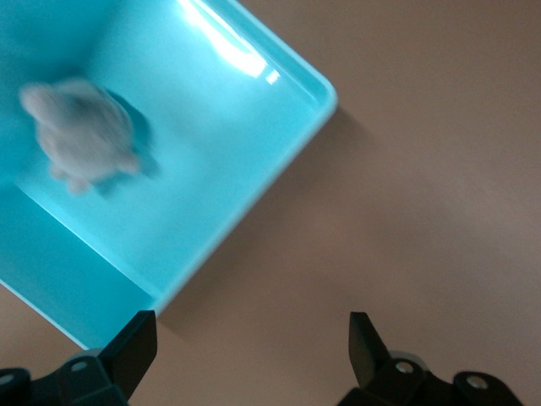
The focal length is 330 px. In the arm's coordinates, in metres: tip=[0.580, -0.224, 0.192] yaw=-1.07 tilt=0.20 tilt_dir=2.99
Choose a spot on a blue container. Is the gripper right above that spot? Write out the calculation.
Blue container: pixel (224, 105)
Spot straight below the gripper: (284, 221)
Gap right in the image ≈ -0.059 m
Gap up in the image ≈ 0.120 m
Image right, in the arm's axes = (cos(yaw), sin(yaw)) = (cos(-1.07), sin(-1.07)) = (0.480, -0.877)
Image up, in the arm's axes = (-sin(yaw), cos(yaw)) = (0.877, 0.480)
Move = gap right × image right + gap up × image up = -0.059 × (0.480, -0.877) + 0.120 × (0.877, 0.480) = (0.077, 0.109) m
Goal = tip + move = (0.580, -0.224) + (0.077, 0.109) = (0.657, -0.115) m
Distance to move = √(0.077² + 0.109²) = 0.133 m
Lined up (within 0.02 m)? 0.133 ≥ 0.02, so no
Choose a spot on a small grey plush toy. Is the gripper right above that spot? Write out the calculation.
Small grey plush toy: pixel (83, 128)
Spot straight below the gripper: (284, 221)
Gap right in the image ≈ -0.169 m
Gap up in the image ≈ 0.101 m
Image right, in the arm's axes = (cos(yaw), sin(yaw)) = (cos(-1.07), sin(-1.07)) = (0.480, -0.877)
Image up, in the arm's axes = (-sin(yaw), cos(yaw)) = (0.877, 0.480)
Move = gap right × image right + gap up × image up = -0.169 × (0.480, -0.877) + 0.101 × (0.877, 0.480) = (0.007, 0.197) m
Goal = tip + move = (0.580, -0.224) + (0.007, 0.197) = (0.587, -0.027) m
Distance to move = √(0.007² + 0.197²) = 0.197 m
Lined up (within 0.02 m)? 0.197 ≥ 0.02, so no
